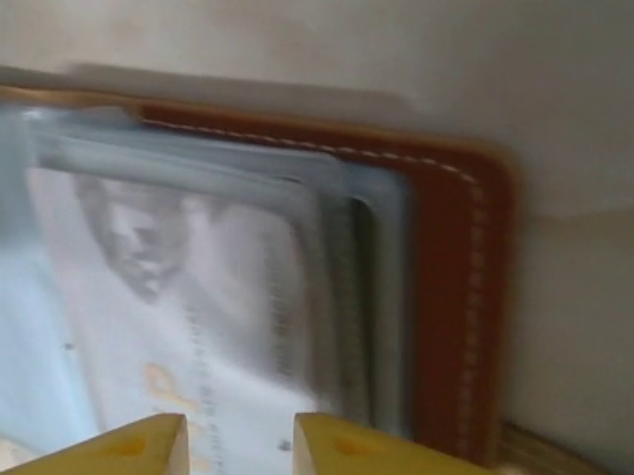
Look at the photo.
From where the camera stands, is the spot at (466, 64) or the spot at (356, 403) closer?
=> The spot at (466, 64), I think.
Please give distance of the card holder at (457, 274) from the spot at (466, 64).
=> Best guess: 0.025 metres.
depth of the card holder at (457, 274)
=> It's roughly 0.082 metres from the lens.
